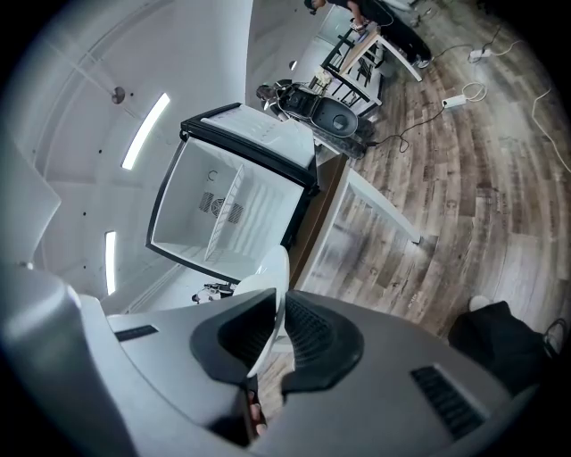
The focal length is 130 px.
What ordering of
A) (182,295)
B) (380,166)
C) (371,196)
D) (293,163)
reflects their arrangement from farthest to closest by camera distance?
(182,295), (380,166), (371,196), (293,163)

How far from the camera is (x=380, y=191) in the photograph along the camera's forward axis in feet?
3.493

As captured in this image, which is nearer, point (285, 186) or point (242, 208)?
point (285, 186)

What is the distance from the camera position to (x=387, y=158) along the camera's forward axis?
1072 millimetres

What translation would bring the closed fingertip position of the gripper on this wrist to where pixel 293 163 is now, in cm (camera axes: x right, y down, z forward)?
(3.5, -24.2, 28.6)

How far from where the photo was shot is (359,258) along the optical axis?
103.0 cm

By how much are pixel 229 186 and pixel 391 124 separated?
187.5 centimetres

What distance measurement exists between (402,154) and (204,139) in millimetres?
1483

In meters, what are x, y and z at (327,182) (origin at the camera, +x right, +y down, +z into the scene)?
(0.137, -0.136, 0.407)

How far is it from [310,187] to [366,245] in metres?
0.890

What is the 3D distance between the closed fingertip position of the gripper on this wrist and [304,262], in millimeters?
301

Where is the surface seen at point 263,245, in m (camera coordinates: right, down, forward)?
(-0.103, 0.097, 0.649)

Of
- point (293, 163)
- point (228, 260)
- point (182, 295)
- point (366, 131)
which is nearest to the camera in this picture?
point (293, 163)

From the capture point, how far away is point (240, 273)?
461 millimetres

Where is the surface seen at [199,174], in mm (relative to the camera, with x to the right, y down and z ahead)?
(-363, -216, 498)

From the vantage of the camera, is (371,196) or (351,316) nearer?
(351,316)

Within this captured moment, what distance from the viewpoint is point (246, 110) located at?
1.668 feet

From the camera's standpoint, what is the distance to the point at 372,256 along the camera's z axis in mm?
923

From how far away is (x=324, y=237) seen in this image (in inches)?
16.03

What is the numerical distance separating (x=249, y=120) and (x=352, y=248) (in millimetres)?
1221

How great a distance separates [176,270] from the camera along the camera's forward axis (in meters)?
3.970

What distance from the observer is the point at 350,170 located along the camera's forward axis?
16.46 inches

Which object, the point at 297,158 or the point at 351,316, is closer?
the point at 351,316

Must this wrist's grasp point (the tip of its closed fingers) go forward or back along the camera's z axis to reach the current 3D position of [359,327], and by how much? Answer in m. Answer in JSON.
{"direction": "back", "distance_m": 0.054}

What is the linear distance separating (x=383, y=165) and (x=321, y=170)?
3.667ft

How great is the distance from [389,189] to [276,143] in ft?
3.647

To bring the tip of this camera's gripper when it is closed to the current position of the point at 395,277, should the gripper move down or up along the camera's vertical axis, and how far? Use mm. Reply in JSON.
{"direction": "down", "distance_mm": 281}
